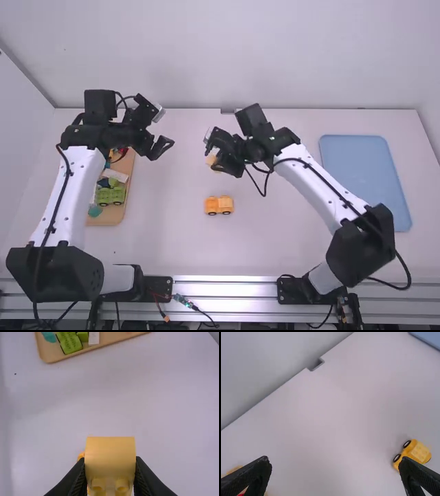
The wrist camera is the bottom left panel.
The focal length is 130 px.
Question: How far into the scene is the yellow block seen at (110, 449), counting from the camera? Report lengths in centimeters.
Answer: Around 8.3 cm

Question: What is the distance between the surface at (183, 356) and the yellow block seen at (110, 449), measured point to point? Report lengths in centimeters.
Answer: Around 41.2 cm

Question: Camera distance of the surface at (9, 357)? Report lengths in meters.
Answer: Around 0.425 m

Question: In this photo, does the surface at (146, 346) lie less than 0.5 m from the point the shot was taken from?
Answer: Yes

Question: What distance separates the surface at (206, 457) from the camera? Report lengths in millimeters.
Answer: Around 296 mm

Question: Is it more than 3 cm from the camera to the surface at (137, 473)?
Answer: Yes

